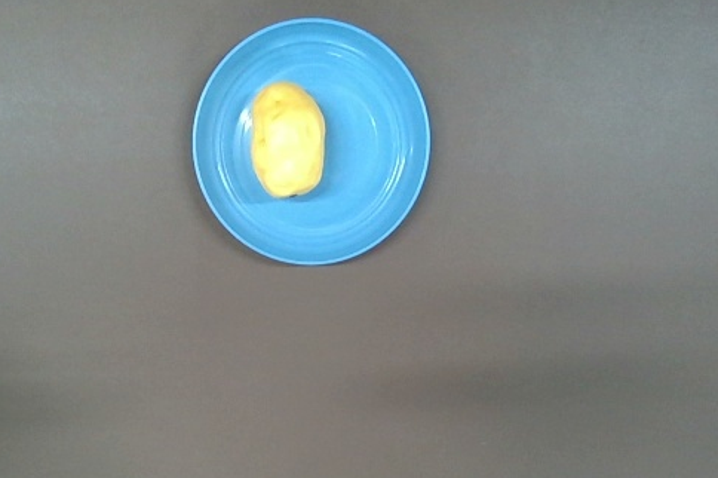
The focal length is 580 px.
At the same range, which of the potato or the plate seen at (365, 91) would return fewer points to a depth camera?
The potato

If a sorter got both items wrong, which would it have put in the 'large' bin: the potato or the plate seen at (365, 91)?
The potato

